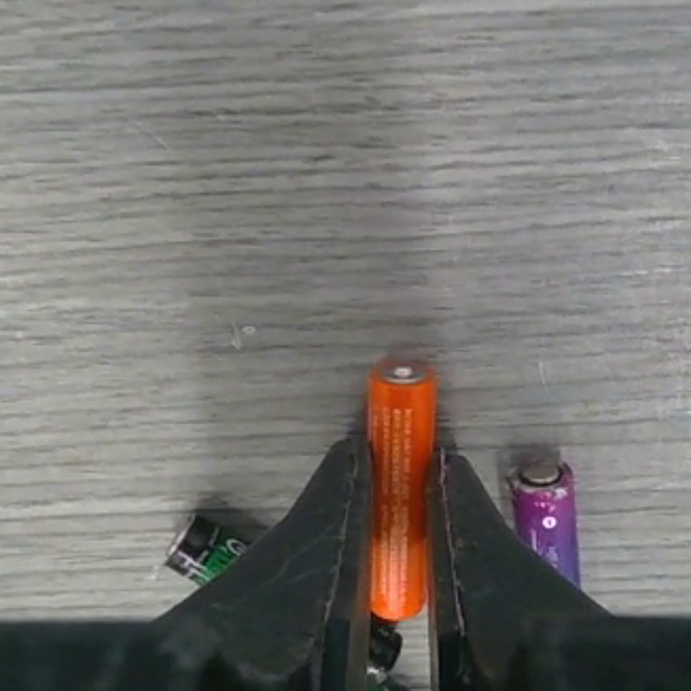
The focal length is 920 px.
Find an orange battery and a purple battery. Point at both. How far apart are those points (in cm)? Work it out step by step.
Orange battery: at (399, 388), depth ≈ 13.9 cm
Purple battery: at (543, 488), depth ≈ 14.8 cm
Offset in the image plane ≈ 2.8 cm
Depth offset = 14.8 - 13.9 = 0.9 cm
Total distance = sqrt(offset in the image plane^2 + depth offset^2) = sqrt(2.8^2 + 0.9^2) = 2.9 cm
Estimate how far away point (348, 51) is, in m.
0.129
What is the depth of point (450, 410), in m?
0.149
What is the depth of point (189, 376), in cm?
14.7
